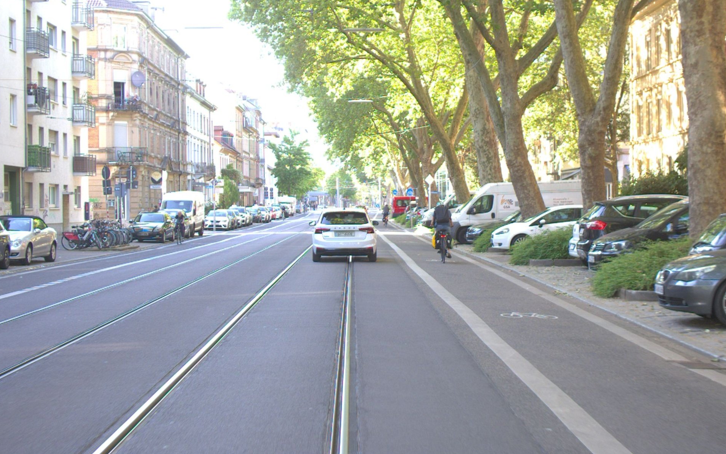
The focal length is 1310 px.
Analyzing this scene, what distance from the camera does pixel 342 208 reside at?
112ft

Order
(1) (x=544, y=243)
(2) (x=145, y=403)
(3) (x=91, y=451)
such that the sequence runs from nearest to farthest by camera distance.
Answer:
1. (3) (x=91, y=451)
2. (2) (x=145, y=403)
3. (1) (x=544, y=243)

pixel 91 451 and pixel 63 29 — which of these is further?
pixel 63 29

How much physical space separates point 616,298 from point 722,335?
19.2 ft

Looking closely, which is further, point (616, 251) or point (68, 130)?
point (68, 130)

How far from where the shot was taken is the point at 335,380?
11.1m

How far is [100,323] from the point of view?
1626 centimetres

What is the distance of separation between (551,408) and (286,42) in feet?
180

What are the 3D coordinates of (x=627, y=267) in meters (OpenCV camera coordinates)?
(4.54, 0.69, 22.37)

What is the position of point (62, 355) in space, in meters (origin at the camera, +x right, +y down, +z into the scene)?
(-2.99, 1.27, 12.98)

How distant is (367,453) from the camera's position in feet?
25.5

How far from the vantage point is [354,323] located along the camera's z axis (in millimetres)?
16721

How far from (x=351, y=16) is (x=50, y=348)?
5181cm

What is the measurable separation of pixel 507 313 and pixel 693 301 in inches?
117

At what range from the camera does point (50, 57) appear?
63527 millimetres

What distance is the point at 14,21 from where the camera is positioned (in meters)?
56.3

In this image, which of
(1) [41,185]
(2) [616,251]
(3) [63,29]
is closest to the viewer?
(2) [616,251]

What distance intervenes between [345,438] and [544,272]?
20.5 meters

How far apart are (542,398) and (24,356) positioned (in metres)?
5.38

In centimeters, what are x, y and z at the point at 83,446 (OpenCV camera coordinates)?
(-174, 136, 813)

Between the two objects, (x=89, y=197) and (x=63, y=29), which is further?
(x=89, y=197)

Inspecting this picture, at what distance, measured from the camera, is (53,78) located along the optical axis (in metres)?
64.8

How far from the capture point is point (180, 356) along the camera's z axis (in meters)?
12.7
